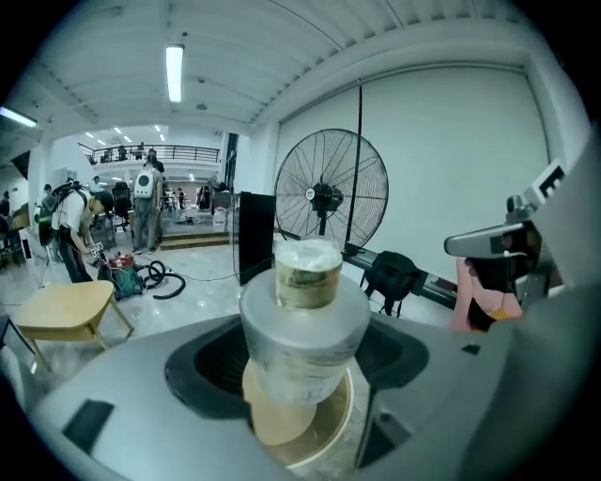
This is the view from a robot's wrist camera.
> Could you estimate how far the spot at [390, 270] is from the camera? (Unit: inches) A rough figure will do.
about 41 inches
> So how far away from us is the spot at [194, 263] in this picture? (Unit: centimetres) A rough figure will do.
about 201 centimetres
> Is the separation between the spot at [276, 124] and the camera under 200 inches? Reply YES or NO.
YES
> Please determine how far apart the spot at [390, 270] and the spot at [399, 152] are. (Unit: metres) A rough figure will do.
about 1.07 metres
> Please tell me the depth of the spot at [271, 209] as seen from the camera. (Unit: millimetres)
about 1603 millimetres
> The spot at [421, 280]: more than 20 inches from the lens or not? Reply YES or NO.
YES
